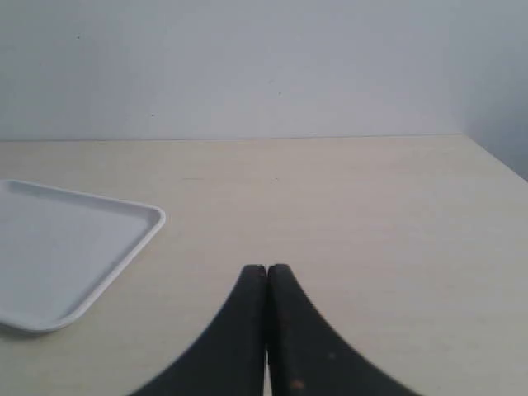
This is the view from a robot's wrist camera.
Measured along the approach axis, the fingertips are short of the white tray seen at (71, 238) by thirty centimetres.
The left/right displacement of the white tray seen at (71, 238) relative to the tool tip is twenty-one centimetres left.
